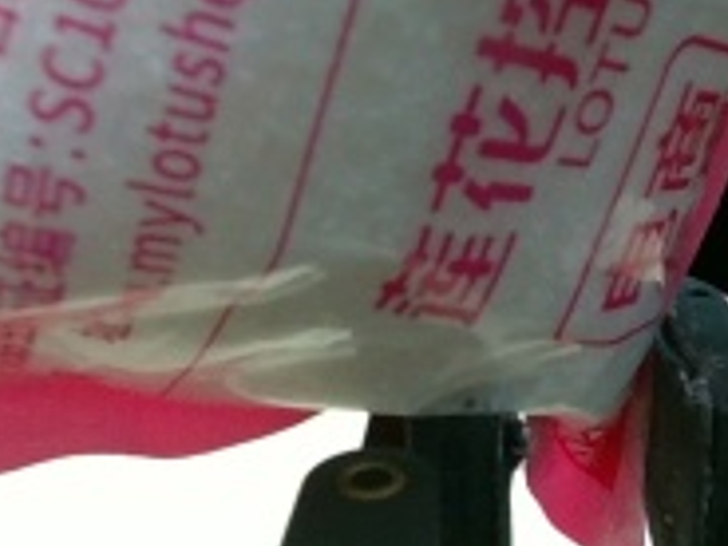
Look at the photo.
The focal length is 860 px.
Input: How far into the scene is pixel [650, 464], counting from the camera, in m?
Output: Around 0.086 m.
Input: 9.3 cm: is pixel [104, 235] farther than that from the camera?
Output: No
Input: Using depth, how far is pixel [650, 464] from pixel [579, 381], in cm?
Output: About 1.6 cm.
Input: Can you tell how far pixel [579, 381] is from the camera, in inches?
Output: It's about 3.1 in away.
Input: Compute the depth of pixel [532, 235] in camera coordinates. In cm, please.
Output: The camera is 6.8 cm from pixel [532, 235].
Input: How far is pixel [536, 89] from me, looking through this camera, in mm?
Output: Roughly 61 mm from the viewpoint.
